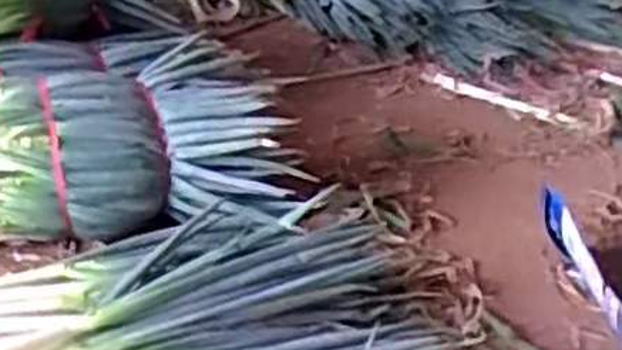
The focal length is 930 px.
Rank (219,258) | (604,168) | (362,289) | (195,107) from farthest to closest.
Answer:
(604,168) > (195,107) > (362,289) > (219,258)

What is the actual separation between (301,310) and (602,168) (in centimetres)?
119.0

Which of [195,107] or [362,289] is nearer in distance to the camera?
[362,289]

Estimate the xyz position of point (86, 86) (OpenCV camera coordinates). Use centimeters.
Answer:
(-38.8, -15.3, 159.3)

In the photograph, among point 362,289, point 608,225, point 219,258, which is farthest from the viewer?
point 608,225

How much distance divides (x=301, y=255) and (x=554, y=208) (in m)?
0.535

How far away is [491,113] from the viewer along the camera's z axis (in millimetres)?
2474

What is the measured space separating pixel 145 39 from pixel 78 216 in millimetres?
571

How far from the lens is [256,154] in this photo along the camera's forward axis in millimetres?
1551

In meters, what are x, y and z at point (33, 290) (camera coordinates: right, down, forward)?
(-0.418, 0.175, 1.394)

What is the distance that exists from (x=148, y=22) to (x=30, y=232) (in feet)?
2.152

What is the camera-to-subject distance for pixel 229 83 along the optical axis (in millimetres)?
1558

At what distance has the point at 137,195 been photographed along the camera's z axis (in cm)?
152.1

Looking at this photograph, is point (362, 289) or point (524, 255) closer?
point (362, 289)

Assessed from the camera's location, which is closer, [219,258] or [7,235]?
[219,258]

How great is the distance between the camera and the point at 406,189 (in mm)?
1933

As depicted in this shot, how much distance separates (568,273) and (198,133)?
692mm

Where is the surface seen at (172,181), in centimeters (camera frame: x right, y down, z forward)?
(-23.3, 1.1, 156.8)

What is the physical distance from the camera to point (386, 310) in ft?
4.733

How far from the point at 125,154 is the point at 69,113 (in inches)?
4.85

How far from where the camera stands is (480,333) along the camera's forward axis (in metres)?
1.446

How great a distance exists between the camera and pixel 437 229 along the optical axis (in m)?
1.767

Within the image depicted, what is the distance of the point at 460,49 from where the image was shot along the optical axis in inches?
104.57
